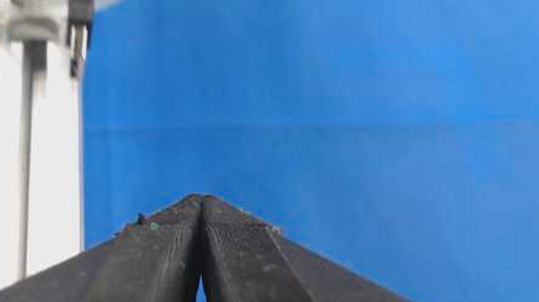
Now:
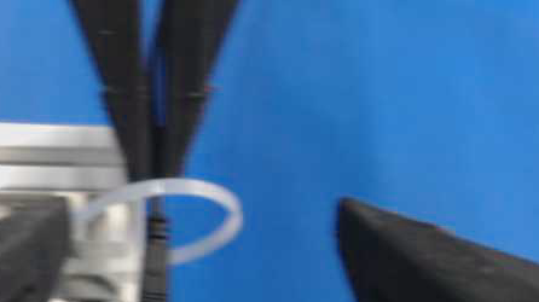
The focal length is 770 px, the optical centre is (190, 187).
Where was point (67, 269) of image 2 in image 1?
[12, 16]
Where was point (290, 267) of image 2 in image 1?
[211, 46]
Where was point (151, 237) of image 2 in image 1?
out of view
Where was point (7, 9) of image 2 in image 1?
out of view
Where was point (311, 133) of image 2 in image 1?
out of view
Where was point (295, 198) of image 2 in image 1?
out of view
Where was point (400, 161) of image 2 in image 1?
out of view
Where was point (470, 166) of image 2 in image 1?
out of view
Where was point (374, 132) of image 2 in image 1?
out of view
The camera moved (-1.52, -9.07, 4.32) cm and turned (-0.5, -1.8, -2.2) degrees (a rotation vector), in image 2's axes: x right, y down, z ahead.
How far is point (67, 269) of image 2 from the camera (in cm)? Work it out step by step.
Match in image 1: (12, 16)
Lens distortion: small
With the camera's turn undone = (12, 16) rotated by (0.5, 1.8, 2.2) degrees = (44, 4)
Parallax in y = 4 − 269 = -265 px
Pixels from centre = 4 − 187 = -183 px
Depth = (focal length × move down − pixels from centre × move ahead) ÷ parallax = (770 × (-9.07) − (-183) × 4.32) ÷ (-265) = (-6983.9 − (-790.56)) ÷ (-265) = -6193.34 ÷ (-265) = 23.4 cm
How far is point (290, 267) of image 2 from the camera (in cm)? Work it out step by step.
Match in image 1: (211, 46)
Lens distortion: small
With the camera's turn undone = (211, 46) rotated by (0.5, 1.8, 2.2) degrees = (241, 40)
Parallax in y = 40 − 267 = -227 px
Pixels from centre = 40 − 187 = -147 px
Depth = (focal length × move down − pixels from centre × move ahead) ÷ parallax = (770 × (-9.07) − (-147) × 4.32) ÷ (-227) = (-6983.9 − (-635.04)) ÷ (-227) = -6348.86 ÷ (-227) = 28.0 cm
